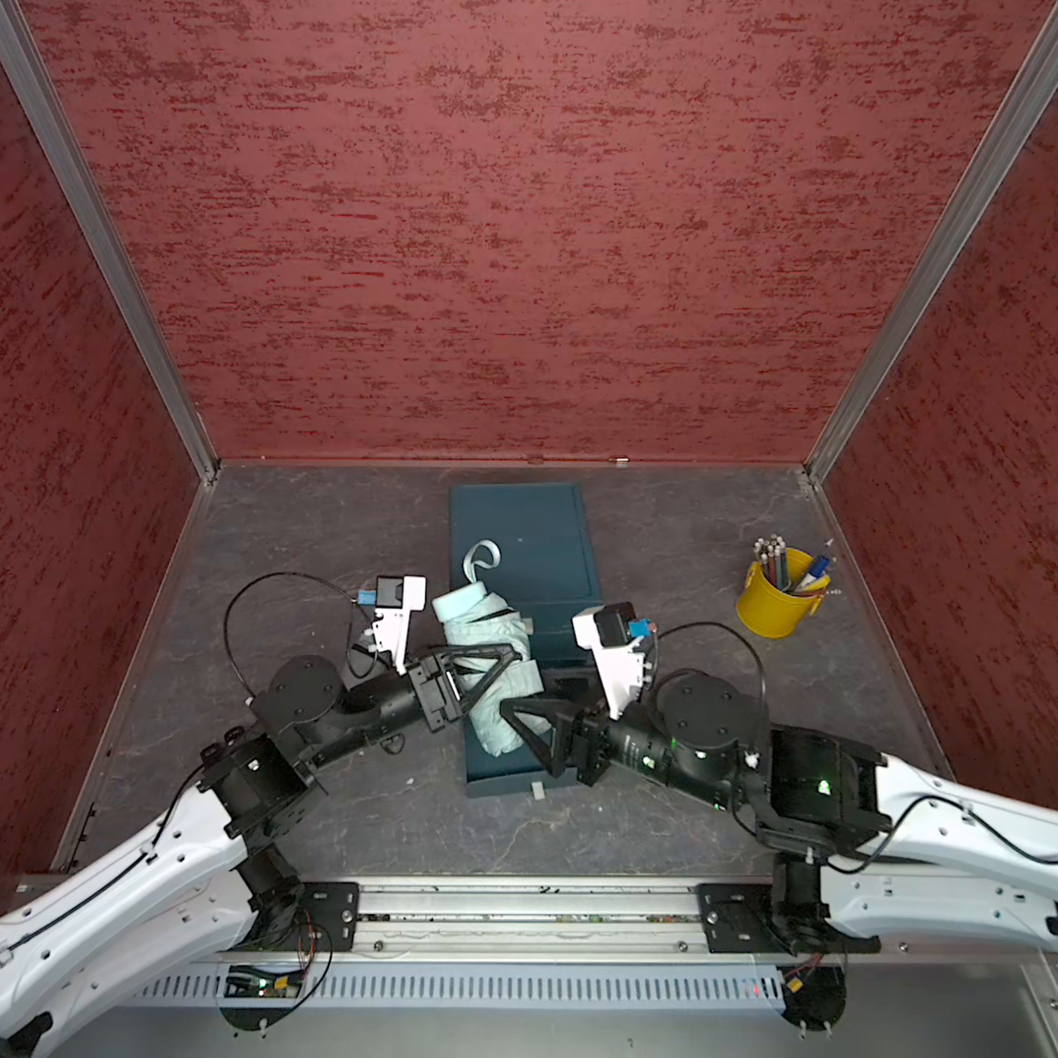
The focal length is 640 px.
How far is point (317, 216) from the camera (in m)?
0.894
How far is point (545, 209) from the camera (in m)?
0.886
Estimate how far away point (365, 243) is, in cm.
92.6
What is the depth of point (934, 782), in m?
0.465
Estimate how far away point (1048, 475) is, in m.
0.766
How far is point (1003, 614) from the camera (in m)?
0.829
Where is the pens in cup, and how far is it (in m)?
(772, 550), 0.894 m
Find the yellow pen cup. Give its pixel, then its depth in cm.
(798, 562), 97.7 cm
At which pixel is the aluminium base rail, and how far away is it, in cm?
(309, 918), 74.9 cm
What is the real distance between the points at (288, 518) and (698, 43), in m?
0.910
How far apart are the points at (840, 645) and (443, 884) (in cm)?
68.9
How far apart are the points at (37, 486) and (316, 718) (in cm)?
56.3
